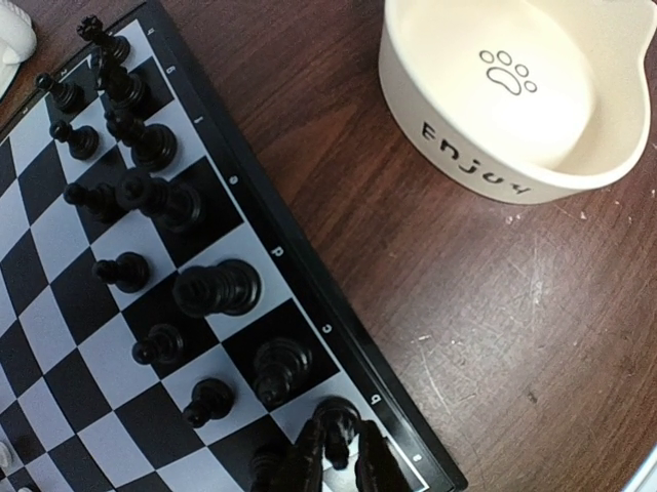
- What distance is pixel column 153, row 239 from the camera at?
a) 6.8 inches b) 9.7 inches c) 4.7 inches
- c
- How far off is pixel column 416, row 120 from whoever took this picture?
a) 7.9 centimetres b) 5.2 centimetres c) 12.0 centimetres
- c
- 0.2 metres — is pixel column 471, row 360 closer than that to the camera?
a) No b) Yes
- b
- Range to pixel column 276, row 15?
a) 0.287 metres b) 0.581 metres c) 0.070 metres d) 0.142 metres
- d
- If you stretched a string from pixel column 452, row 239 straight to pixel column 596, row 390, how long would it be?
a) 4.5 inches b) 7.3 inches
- a
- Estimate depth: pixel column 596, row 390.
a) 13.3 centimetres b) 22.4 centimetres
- a
